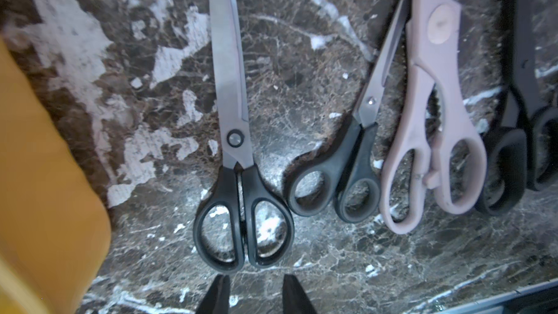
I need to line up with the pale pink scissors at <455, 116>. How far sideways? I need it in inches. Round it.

That's 5 inches to the right.

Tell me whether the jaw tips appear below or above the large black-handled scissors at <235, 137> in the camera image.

The jaw tips appear below the large black-handled scissors at <235, 137> in the camera image.

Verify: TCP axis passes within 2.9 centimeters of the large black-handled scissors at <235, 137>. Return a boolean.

false

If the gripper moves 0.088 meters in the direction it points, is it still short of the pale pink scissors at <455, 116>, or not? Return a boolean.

false

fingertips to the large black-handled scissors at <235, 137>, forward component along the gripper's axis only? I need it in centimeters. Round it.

5 centimeters along the approach axis.

